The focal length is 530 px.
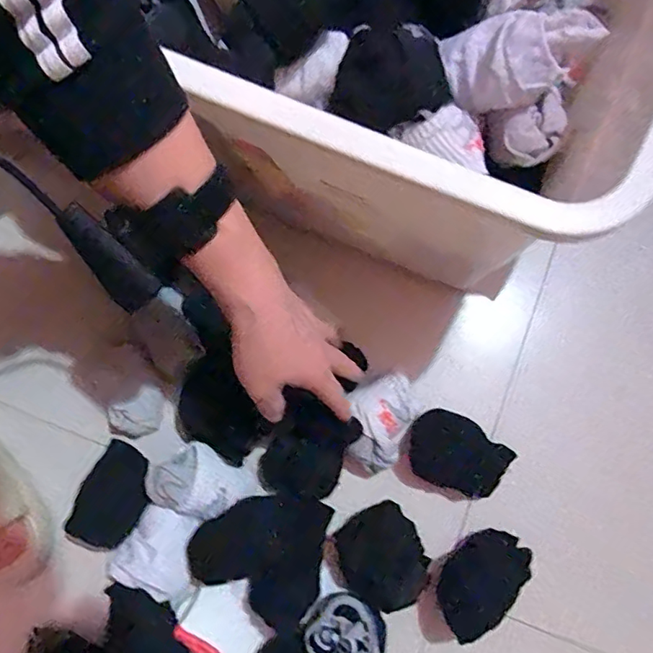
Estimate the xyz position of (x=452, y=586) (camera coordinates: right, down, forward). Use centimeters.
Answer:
(11.6, 23.8, 48.6)

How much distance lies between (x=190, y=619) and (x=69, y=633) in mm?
122

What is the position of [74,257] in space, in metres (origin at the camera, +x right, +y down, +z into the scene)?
(-0.274, -0.075, 0.576)

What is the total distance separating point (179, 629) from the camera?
1.540 feet

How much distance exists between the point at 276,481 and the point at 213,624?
138mm

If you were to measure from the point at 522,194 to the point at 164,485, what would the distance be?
0.373m

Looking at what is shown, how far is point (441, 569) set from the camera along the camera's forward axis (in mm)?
493

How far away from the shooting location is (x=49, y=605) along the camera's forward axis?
1.636 feet

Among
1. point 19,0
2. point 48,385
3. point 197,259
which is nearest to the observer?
point 19,0

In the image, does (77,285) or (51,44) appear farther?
(77,285)

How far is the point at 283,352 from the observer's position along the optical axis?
14.20 inches

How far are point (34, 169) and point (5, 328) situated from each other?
17.6cm

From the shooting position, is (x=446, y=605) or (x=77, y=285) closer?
(x=446, y=605)

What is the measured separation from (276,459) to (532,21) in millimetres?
414

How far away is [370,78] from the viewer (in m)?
0.409

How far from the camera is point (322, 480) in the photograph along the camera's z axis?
496mm

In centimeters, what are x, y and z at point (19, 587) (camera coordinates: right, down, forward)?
(-28.9, 24.6, 49.9)

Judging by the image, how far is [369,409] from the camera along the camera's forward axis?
0.480 meters

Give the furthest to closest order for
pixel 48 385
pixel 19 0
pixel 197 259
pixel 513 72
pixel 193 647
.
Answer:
pixel 48 385
pixel 193 647
pixel 513 72
pixel 197 259
pixel 19 0

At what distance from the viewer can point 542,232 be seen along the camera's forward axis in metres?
0.297

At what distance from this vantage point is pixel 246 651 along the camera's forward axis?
1.571ft

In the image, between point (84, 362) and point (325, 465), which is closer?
point (325, 465)

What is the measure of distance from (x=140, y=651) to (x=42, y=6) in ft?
1.692
